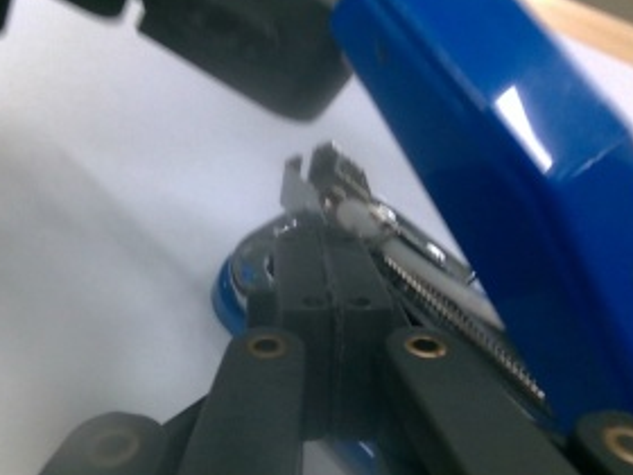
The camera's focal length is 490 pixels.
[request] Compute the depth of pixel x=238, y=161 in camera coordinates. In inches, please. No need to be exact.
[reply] About 7in from the camera.
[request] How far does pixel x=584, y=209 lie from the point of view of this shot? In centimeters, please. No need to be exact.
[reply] Its depth is about 7cm.
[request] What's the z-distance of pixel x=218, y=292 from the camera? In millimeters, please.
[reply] That's 131mm.
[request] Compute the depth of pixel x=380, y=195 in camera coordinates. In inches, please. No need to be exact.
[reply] Approximately 7in.
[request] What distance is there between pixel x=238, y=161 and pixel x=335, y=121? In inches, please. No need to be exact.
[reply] About 2in.
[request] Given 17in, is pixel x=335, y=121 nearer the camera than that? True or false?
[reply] true
